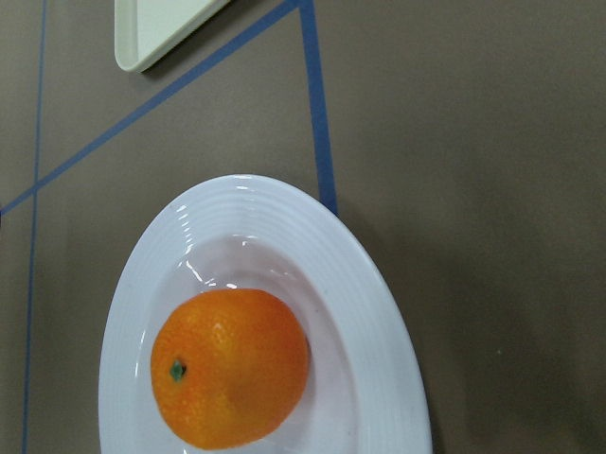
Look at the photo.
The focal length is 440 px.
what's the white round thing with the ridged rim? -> a plate
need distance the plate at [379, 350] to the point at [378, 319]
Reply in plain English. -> Straight-line distance, the plate at [379, 350] to the point at [378, 319]: 1.1 cm.
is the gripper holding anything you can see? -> no, nothing visible
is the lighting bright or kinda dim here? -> kinda dim
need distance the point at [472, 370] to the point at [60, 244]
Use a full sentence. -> The real-world distance between the point at [472, 370] and the point at [60, 244] is approximately 40.9 cm.
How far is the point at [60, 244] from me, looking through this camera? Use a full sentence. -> The image puts the point at [60, 244] at a depth of 43.5 cm.
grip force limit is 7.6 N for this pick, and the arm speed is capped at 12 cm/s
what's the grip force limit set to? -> 7.6 N
